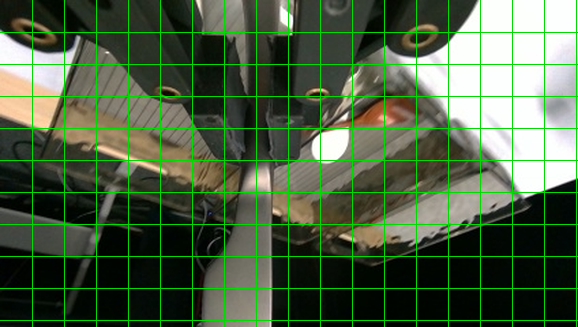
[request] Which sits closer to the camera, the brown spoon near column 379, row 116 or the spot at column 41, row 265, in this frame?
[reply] The brown spoon near column 379, row 116 is nearer.
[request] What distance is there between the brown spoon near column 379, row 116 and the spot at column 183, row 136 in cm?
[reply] Roughly 23.0 centimetres in a straight line.
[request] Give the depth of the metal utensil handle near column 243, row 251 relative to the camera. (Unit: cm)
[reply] Roughly 7.9 centimetres.
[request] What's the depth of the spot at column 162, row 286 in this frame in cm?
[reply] It's roughly 135.2 centimetres from the lens.
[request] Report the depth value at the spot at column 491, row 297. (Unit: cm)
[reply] Looks like 76.6 centimetres.
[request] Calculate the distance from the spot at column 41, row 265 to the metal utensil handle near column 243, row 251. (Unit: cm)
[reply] Looks like 189.3 centimetres.
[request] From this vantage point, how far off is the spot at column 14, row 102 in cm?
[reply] I'd say 31.2 centimetres.
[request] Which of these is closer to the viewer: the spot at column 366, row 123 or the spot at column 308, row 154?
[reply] Looks like the spot at column 366, row 123.
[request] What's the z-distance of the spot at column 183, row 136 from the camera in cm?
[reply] It's 35.7 centimetres away.
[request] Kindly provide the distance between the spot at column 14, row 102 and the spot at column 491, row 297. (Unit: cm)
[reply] approx 102.3 centimetres
